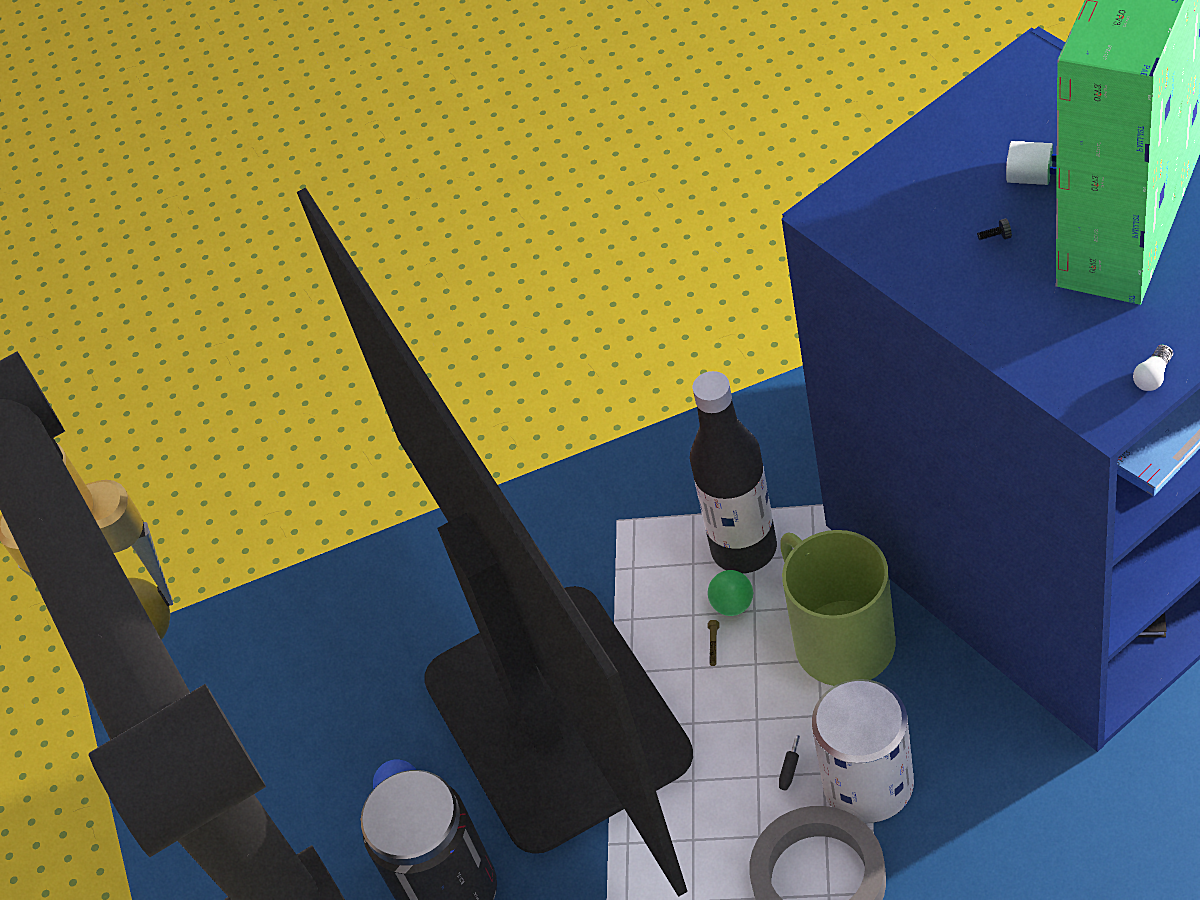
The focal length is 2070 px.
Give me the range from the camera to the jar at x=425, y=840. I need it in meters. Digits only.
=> 1.57
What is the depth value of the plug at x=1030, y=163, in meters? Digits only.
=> 1.50
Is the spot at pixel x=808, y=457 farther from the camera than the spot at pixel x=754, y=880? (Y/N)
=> Y
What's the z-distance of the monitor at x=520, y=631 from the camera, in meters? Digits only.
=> 1.61
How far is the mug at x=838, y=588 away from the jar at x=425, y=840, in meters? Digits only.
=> 0.44
